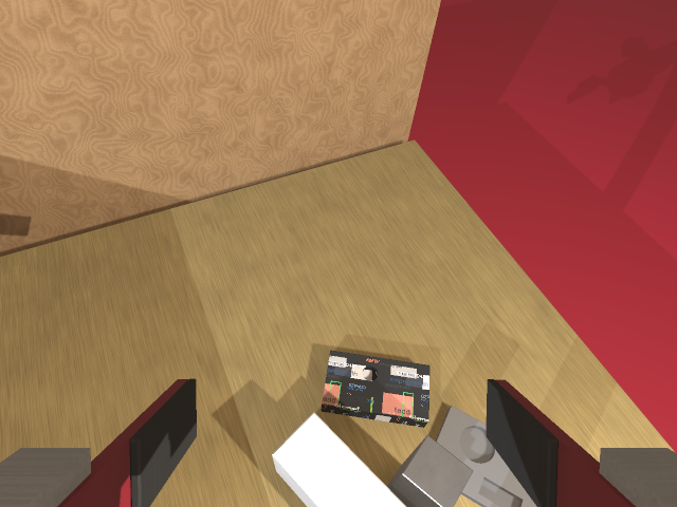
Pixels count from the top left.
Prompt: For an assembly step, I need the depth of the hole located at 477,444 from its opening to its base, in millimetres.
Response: 9mm

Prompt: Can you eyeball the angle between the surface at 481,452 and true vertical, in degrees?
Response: 90 degrees

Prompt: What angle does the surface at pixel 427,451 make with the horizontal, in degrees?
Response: 0 degrees

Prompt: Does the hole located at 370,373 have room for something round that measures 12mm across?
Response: yes

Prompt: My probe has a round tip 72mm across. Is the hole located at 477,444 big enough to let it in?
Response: no

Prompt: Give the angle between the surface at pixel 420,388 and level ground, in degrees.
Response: 0 degrees

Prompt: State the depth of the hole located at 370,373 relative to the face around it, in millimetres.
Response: 10mm

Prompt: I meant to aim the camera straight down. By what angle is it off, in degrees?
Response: 36 degrees

